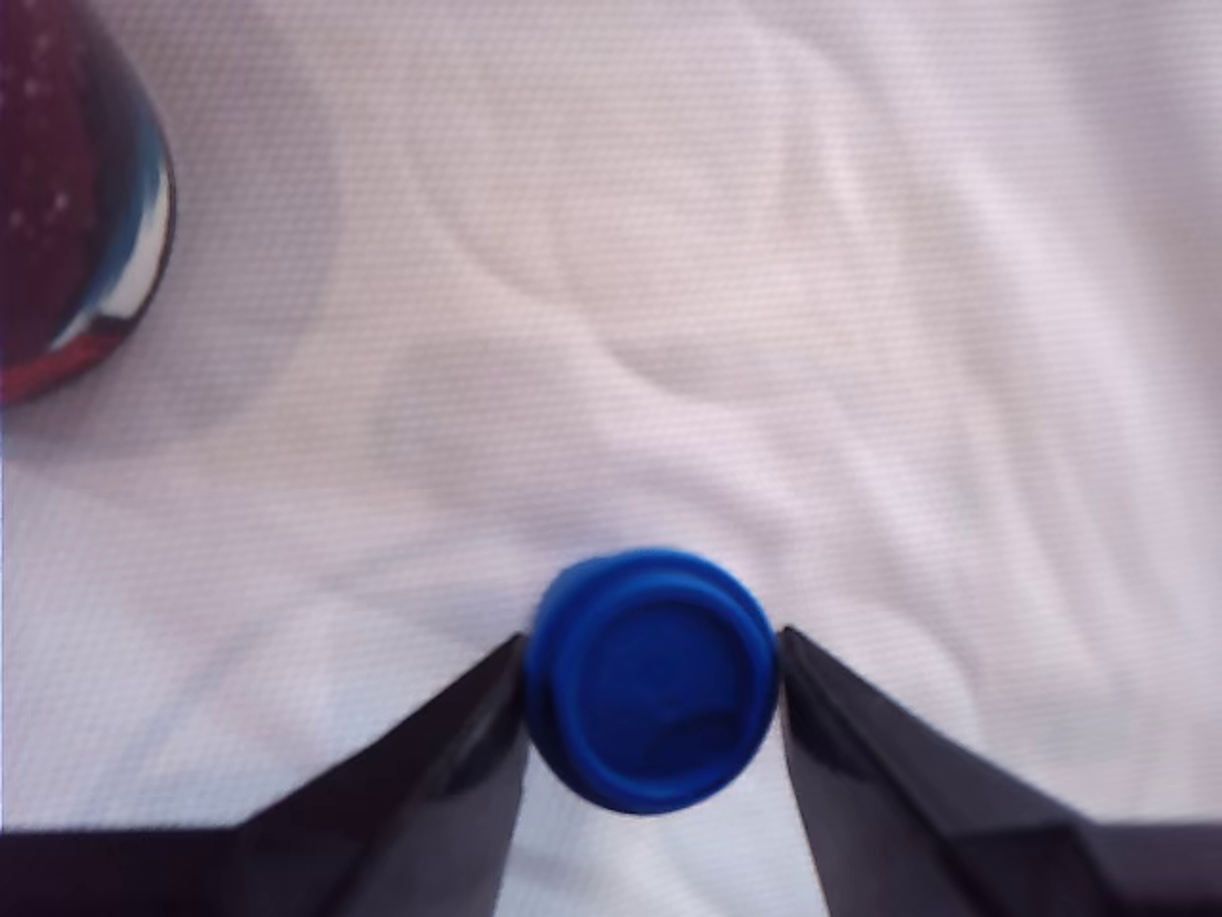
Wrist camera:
Suppose I rotate this shot 90° clockwise to make it portrait. Will the red coffee cup @ x=73, y=190 sit lower or higher in the frame than the blue coffee capsule @ x=650, y=679?
higher
If the blue coffee capsule @ x=650, y=679 started tipping sideways toward the red coffee cup @ x=73, y=190, which side of the blue coffee capsule @ x=650, y=679, left or right as the camera sees it, would need a brace?
left
Which side of the white cloth @ x=802, y=285 would you tap to send it toward the middle of the picture, left or right?
right
